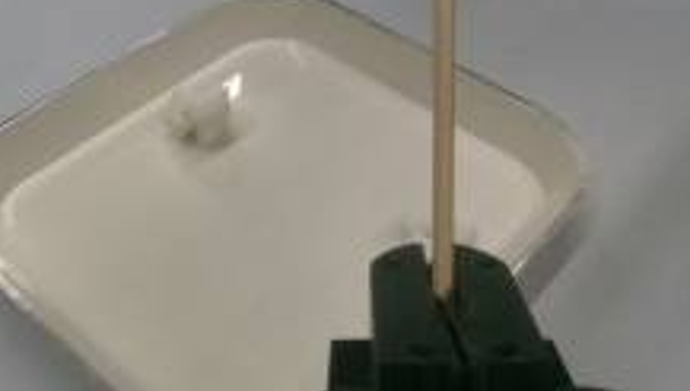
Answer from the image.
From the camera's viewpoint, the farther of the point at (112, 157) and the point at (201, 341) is the point at (112, 157).
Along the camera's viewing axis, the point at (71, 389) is 0.177 m out.
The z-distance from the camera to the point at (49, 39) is 0.279 m.
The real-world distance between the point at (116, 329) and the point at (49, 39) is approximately 0.143 m.
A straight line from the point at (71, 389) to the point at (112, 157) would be 0.083 m long.
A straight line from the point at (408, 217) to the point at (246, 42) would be 0.102 m long.
